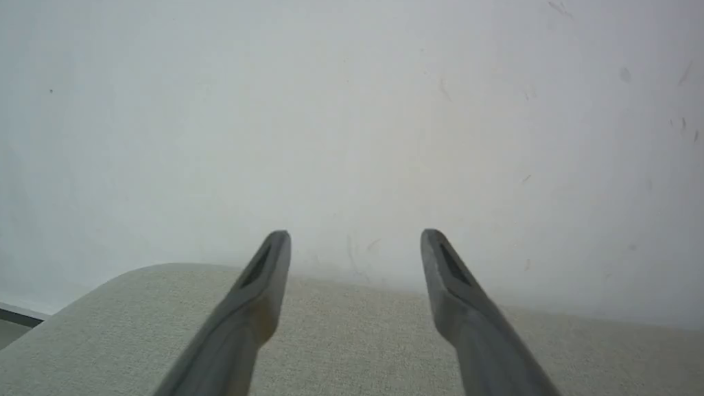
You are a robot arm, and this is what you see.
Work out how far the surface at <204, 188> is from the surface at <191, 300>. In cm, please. I'd say 22.7 centimetres.
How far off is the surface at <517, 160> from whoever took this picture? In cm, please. Approximately 42.1 centimetres.
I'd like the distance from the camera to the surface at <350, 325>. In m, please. The surface at <350, 325> sits about 0.337 metres away.
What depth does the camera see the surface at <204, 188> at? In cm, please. 55.9 centimetres, roughly.
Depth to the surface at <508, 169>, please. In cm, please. 42.7 centimetres.
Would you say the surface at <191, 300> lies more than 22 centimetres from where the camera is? Yes.
